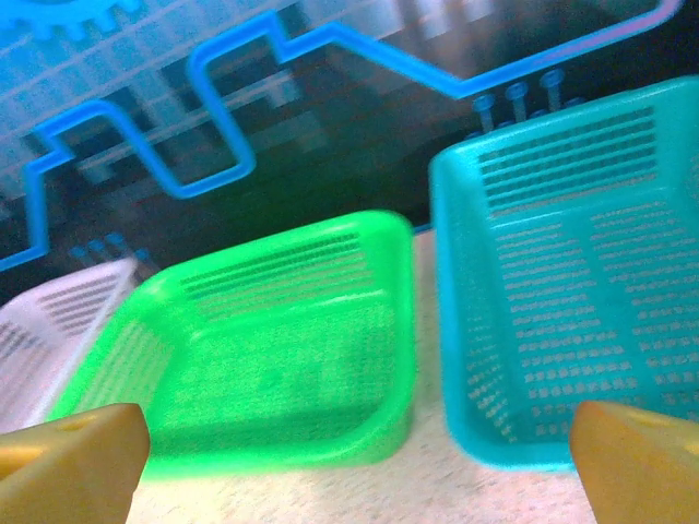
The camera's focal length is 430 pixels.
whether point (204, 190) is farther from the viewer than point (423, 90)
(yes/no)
yes

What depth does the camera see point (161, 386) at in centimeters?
52.3 centimeters

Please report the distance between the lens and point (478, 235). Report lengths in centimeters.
46.2 centimeters

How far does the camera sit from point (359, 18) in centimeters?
42.5 centimeters

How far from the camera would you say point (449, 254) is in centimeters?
34.8 centimeters

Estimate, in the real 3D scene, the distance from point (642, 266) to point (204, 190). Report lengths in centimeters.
50.3 centimeters

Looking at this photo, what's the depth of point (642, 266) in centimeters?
38.6 centimeters

